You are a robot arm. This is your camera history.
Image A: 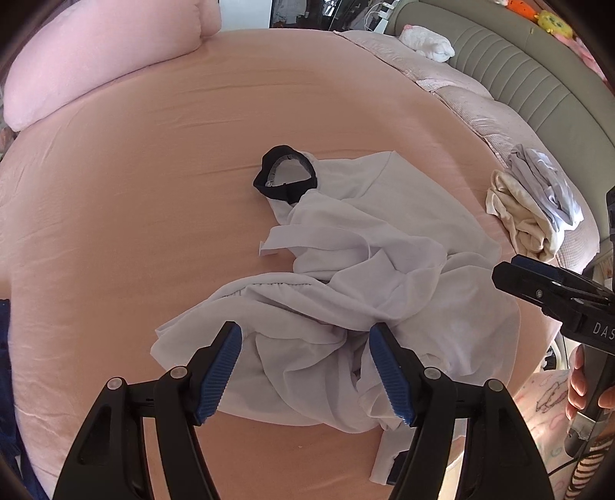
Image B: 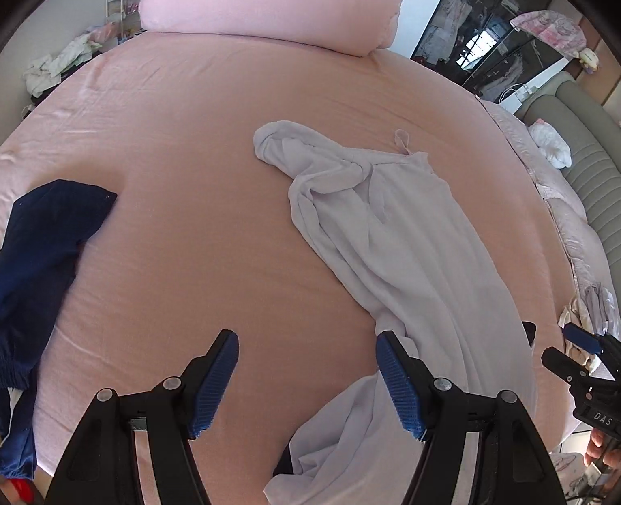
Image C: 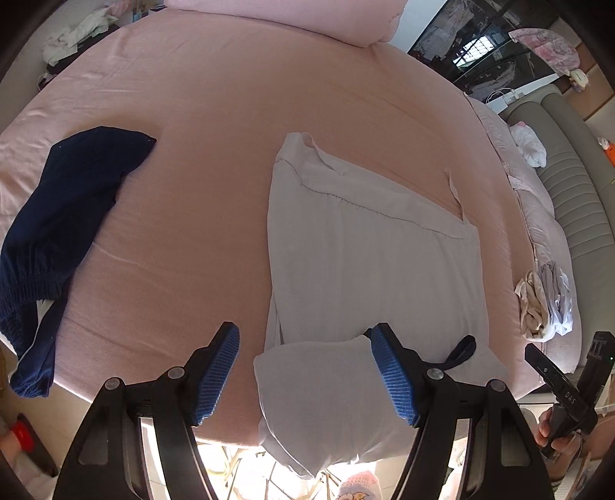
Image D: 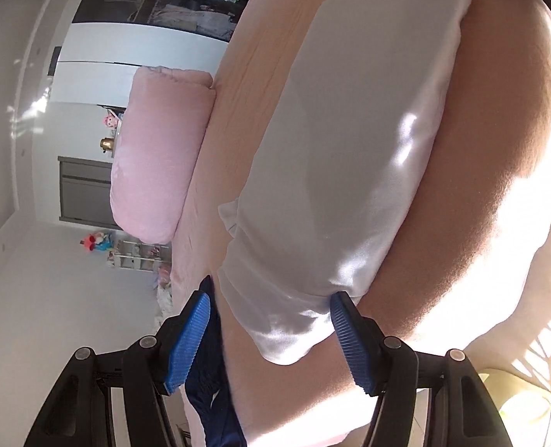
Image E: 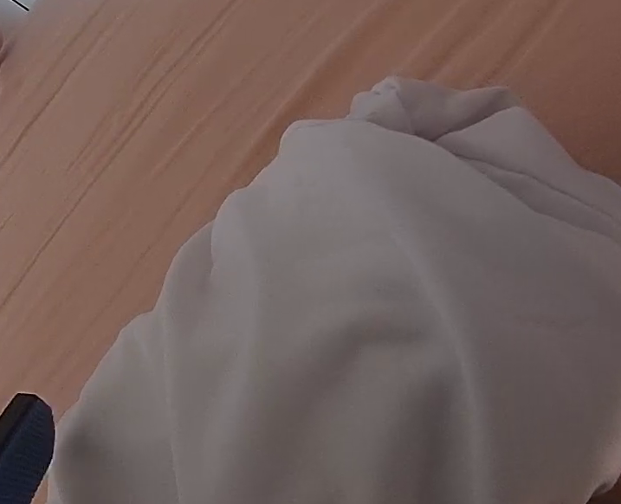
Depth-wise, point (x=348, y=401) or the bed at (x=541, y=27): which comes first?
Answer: Point (x=348, y=401), I think.
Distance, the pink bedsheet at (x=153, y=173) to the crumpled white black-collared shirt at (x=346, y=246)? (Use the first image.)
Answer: I'd say 23.5 centimeters.
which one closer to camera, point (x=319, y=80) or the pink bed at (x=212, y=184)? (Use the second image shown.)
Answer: That's the pink bed at (x=212, y=184).
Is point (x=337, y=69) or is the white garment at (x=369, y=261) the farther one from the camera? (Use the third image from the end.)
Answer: That would be point (x=337, y=69).
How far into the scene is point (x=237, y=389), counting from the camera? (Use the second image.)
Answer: It's 15.0 centimeters away.
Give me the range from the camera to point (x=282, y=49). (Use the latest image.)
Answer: 23.5 centimeters, roughly.
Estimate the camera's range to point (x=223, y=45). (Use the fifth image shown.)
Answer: That's 27.8 centimeters.
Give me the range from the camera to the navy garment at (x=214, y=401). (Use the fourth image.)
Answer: I'd estimate 25.1 centimeters.
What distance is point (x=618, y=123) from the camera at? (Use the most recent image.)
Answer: Roughly 11.9 centimeters.
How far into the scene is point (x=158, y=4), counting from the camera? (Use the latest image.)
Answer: The camera is 39.3 centimeters from point (x=158, y=4).
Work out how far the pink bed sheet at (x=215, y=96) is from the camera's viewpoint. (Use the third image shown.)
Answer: It's roughly 27.9 centimeters from the lens.
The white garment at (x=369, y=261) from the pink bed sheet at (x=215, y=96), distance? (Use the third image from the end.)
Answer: They're about 33.2 centimeters apart.
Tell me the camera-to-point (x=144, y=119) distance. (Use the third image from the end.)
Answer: 23.0 centimeters.
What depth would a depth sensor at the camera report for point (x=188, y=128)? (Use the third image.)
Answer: Roughly 24.7 centimeters from the viewpoint.
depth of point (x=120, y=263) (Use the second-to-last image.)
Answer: That's 230.1 centimeters.
